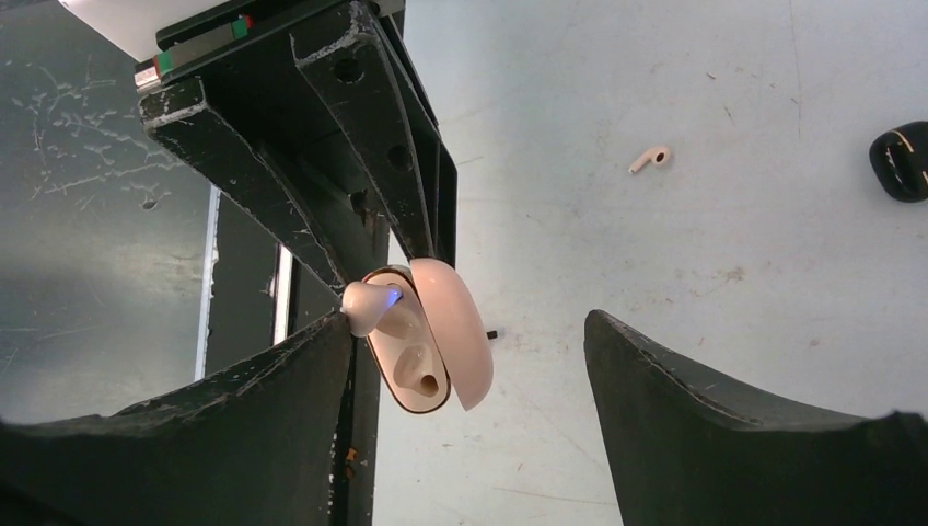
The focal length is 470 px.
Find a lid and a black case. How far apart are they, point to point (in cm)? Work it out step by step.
Lid: pixel (464, 345), depth ≈ 14.5 cm
Black case: pixel (903, 163), depth ≈ 31.8 cm
Difference across the image ≈ 31.2 cm
Depth difference = 31.8 − 14.5 = 17.3 cm
Straight-line distance = √(difference across the image² + depth difference²) = √(31.2² + 17.3²) = 35.7 cm
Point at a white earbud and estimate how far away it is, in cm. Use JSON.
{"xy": [650, 159], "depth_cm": 35.9}
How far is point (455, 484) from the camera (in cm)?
36.4
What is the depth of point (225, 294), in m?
0.398
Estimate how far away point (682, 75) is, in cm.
36.2
